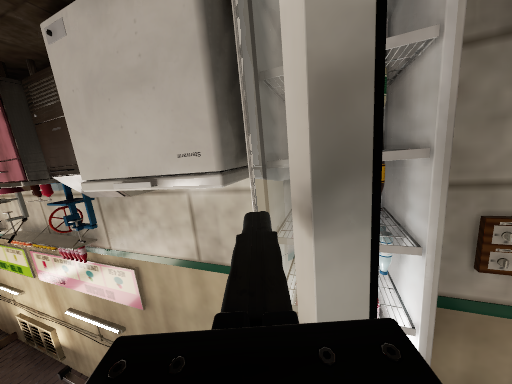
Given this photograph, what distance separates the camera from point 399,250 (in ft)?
2.132

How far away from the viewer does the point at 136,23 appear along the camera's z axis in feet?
2.316

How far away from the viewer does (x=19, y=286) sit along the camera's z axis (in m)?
3.490

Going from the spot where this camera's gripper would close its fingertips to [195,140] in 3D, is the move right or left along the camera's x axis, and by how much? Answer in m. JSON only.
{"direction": "left", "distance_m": 0.232}

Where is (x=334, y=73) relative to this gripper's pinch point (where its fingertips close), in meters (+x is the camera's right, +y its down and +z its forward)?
(0.047, -0.099, -0.048)

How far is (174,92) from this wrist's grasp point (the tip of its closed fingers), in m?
0.740

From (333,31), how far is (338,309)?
194 mm

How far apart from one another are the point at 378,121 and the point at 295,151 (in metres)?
0.062

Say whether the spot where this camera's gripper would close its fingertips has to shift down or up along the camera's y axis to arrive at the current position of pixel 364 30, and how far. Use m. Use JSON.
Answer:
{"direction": "up", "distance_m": 0.123}

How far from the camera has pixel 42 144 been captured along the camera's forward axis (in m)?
1.294

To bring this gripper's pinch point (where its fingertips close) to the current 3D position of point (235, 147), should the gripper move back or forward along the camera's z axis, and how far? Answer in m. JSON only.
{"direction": "forward", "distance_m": 0.650}

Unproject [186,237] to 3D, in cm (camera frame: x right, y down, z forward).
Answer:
(-63.6, 41.6, 173.7)

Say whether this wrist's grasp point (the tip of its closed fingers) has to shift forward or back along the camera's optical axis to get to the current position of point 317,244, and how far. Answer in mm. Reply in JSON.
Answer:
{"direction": "back", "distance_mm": 28}

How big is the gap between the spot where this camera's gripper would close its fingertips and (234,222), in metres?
1.379

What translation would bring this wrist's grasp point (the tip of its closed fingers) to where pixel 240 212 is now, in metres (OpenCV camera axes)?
(-0.122, 0.135, 1.311)

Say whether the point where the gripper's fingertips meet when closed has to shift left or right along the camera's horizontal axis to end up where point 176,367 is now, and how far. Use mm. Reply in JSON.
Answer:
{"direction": "left", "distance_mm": 21}

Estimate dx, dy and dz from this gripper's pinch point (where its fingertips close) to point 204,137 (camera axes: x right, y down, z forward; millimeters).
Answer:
(-193, -227, 539)

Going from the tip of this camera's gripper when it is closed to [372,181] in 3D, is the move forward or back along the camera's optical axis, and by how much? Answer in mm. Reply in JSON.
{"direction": "back", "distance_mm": 19}

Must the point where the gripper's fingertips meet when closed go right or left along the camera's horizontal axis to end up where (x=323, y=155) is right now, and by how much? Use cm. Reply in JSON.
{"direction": "right", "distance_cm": 4.4}

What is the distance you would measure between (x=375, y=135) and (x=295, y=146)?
0.058m
